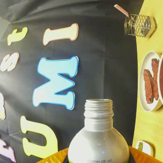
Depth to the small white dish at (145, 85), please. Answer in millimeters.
Roughly 345 millimeters.
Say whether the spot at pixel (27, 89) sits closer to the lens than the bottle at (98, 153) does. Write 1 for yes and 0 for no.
0
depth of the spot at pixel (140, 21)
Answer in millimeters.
Roughly 395 millimeters.
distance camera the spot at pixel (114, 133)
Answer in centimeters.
Roughly 10.1 centimeters.
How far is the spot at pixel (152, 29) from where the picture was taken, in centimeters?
Roughly 34.6 centimeters.
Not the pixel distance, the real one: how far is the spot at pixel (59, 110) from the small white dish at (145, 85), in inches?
Roughly 19.2 inches.
